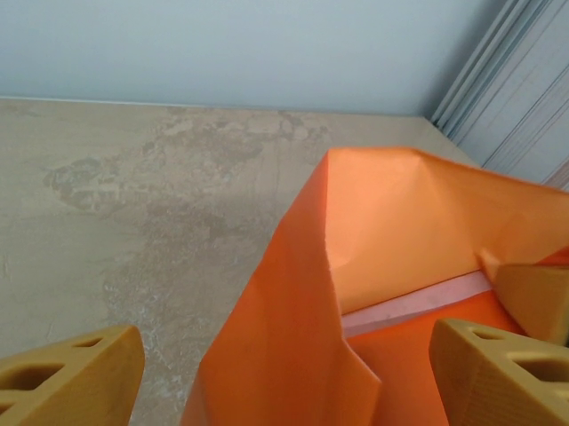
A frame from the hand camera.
The photo places the gift box at (x=418, y=303) at a depth of 147 millimetres.
The distance separating the gift box at (x=418, y=303) and the surface at (x=332, y=67) is roughly 566 millimetres.
The camera sees the surface at (x=188, y=246) at a depth of 317 millimetres.
The distance separating the surface at (x=78, y=165) and the surface at (x=468, y=131) is roughly 716 millimetres.
The range from the camera to the surface at (x=332, y=67) is 626 millimetres.
The distance from the camera to the surface at (x=468, y=131) is 721 millimetres.
